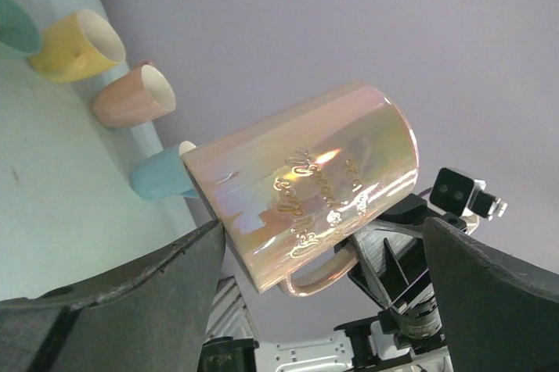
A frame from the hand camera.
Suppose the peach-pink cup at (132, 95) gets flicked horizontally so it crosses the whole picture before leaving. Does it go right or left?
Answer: right
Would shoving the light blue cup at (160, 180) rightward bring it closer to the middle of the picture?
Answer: yes
